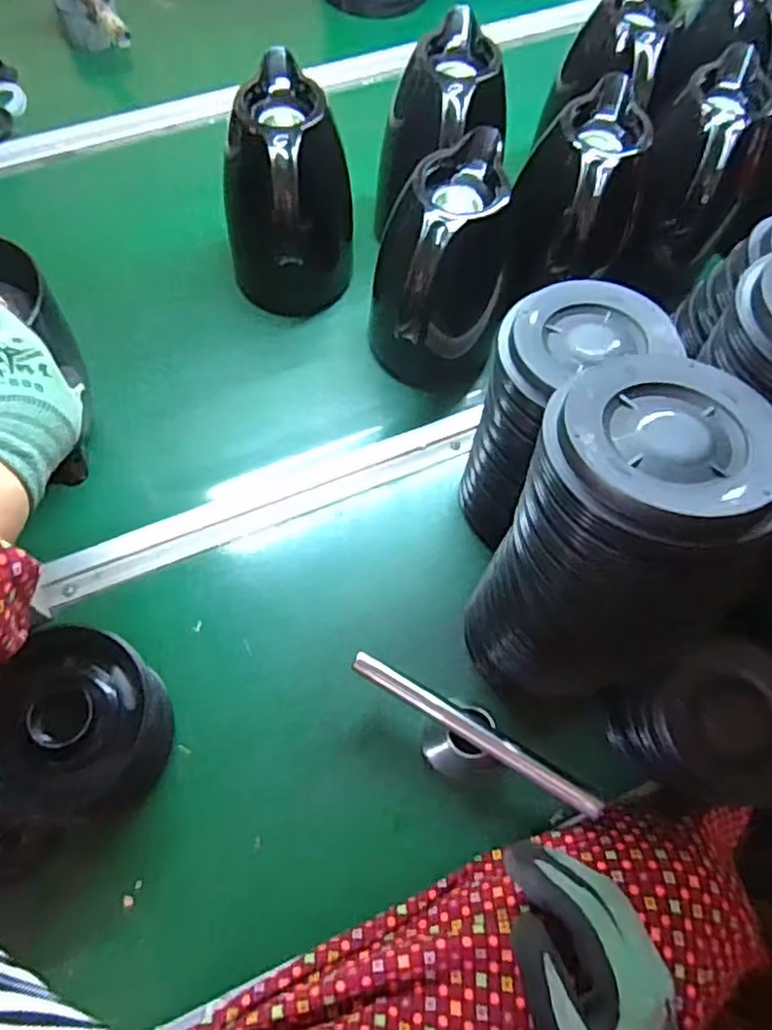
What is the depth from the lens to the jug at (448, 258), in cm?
61.0
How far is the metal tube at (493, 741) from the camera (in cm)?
48.9
